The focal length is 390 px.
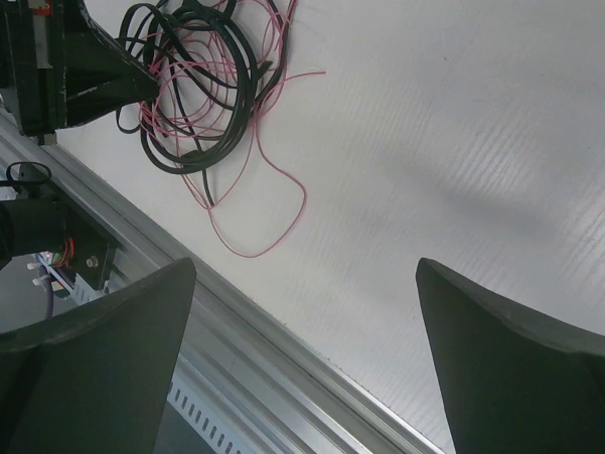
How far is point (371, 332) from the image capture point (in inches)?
10.99

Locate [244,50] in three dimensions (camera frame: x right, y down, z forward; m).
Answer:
(-0.045, -0.137, 0.304)

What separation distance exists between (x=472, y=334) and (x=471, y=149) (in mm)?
159

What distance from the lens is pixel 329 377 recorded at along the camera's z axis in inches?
12.03

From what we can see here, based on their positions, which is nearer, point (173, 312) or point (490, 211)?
point (173, 312)

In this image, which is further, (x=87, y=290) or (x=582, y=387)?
(x=87, y=290)

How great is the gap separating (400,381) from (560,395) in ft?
0.733

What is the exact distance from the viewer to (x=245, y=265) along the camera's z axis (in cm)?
33.4

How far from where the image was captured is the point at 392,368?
0.901 feet

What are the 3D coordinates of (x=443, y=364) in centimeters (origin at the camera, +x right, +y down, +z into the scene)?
(4.4, 4.3, 12.1)

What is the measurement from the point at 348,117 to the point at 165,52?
0.181 metres

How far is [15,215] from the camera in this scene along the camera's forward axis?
0.408 m

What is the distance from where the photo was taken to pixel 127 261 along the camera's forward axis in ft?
1.380

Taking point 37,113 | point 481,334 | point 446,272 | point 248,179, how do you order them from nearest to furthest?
1. point 481,334
2. point 446,272
3. point 37,113
4. point 248,179

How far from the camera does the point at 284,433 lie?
13.07 inches

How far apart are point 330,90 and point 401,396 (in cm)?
22.0

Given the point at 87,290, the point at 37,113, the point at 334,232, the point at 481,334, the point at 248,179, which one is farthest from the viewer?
the point at 87,290

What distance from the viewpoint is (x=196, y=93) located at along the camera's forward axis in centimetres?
33.8

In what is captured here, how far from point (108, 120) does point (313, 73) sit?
0.247 m

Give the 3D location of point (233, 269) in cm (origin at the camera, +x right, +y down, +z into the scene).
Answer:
(-6.0, 3.7, 34.2)

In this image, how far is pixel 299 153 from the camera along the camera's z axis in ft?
0.958

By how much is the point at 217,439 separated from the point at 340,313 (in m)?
0.198
